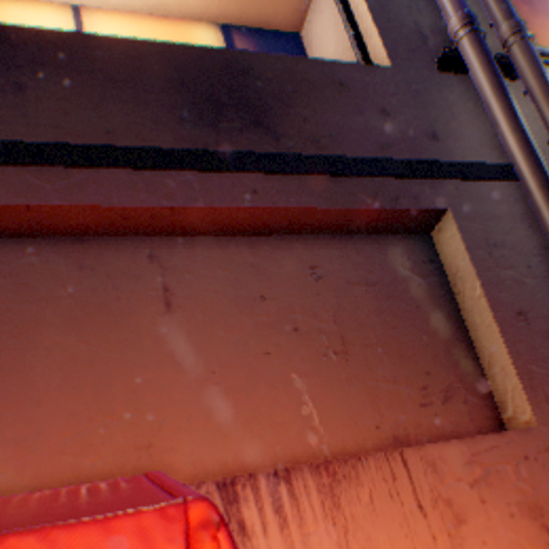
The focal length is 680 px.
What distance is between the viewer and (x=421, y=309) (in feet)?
14.7

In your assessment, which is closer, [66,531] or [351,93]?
[66,531]

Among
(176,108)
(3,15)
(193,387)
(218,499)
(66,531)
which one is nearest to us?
(66,531)

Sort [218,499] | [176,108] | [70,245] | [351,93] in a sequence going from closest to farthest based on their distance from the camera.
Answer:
[218,499], [70,245], [176,108], [351,93]

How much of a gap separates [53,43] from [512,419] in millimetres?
3664

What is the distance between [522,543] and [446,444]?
0.67 metres

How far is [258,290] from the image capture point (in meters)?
4.22

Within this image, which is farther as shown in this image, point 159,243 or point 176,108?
point 176,108

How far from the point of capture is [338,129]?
15.8 ft

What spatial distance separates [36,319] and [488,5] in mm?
4438

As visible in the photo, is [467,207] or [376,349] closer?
[376,349]

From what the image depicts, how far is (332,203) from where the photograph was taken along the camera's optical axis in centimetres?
441

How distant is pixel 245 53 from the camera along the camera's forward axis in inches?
196

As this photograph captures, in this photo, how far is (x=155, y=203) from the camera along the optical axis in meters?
4.02

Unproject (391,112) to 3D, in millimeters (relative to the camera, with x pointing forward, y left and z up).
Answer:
(5090, -890, 1153)

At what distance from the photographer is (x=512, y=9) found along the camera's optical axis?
5.68 m

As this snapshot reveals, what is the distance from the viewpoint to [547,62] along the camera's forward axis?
6021mm

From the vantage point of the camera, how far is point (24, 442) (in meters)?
3.34

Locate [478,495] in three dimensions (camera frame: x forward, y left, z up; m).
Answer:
(3.48, -1.12, -1.21)

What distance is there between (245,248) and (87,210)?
0.98 meters

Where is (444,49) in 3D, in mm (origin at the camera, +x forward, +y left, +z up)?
(5465, -1369, 1731)

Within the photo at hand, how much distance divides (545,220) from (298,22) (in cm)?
357

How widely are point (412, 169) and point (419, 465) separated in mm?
2201
